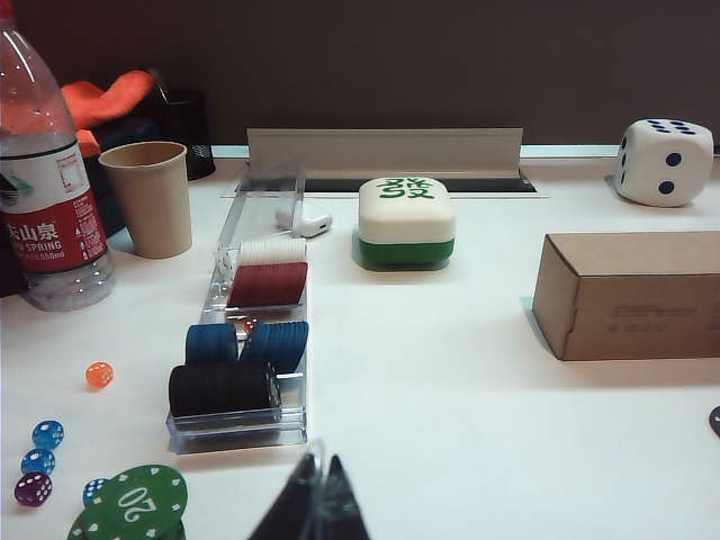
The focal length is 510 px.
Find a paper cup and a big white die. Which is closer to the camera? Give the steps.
Paper cup: at (147, 197), depth ~ 44.8 cm
Big white die: at (664, 161), depth ~ 55.6 cm
Comparison: 44.8 < 55.6
Answer: paper cup
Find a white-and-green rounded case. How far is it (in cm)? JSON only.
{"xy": [407, 219], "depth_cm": 43.4}
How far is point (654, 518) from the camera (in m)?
0.250
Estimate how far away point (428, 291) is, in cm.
43.0
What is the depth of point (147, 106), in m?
0.612
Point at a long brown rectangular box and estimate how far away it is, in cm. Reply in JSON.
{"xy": [630, 295], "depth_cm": 32.8}
